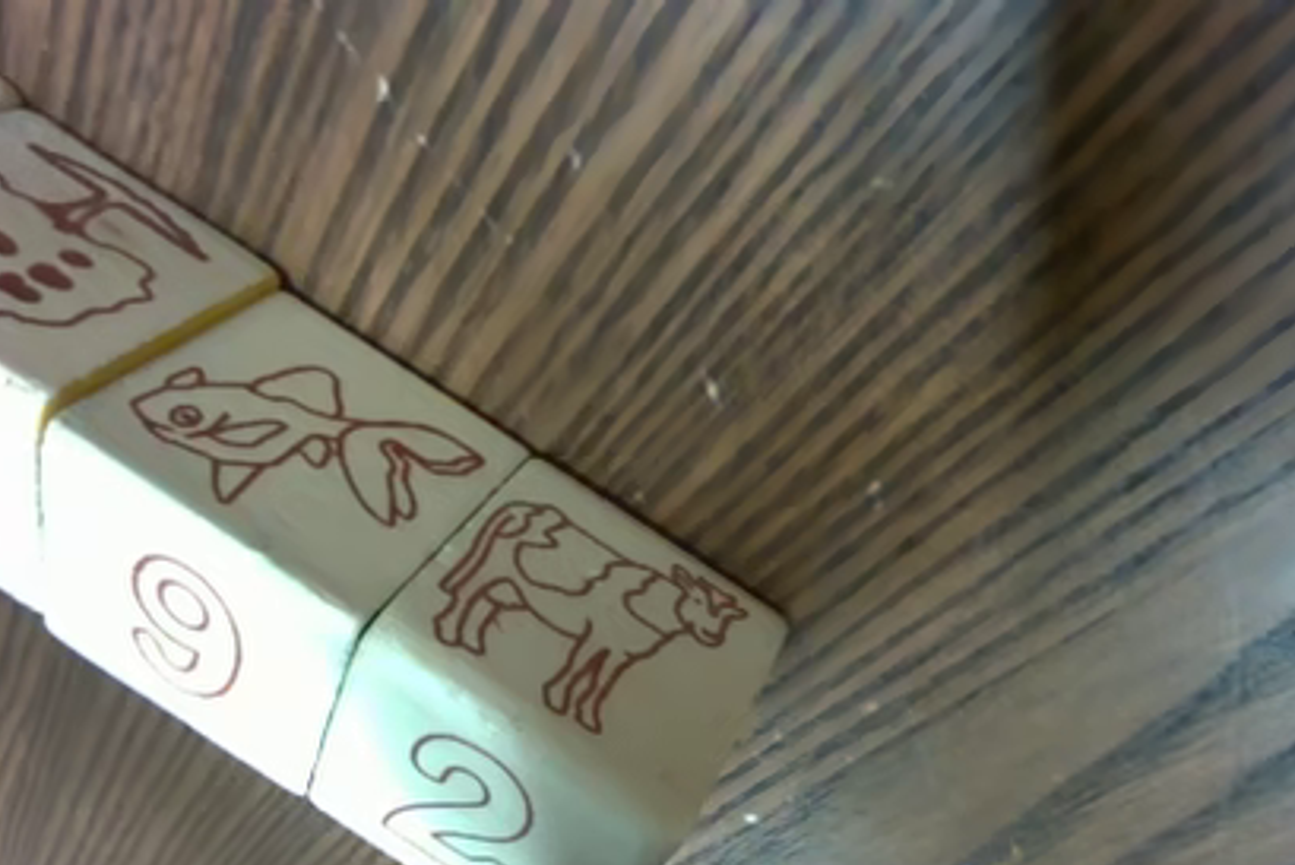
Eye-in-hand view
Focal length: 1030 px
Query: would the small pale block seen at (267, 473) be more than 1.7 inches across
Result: no
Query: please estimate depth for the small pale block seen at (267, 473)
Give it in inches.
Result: about 3 inches
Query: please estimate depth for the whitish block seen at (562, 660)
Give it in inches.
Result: about 4 inches
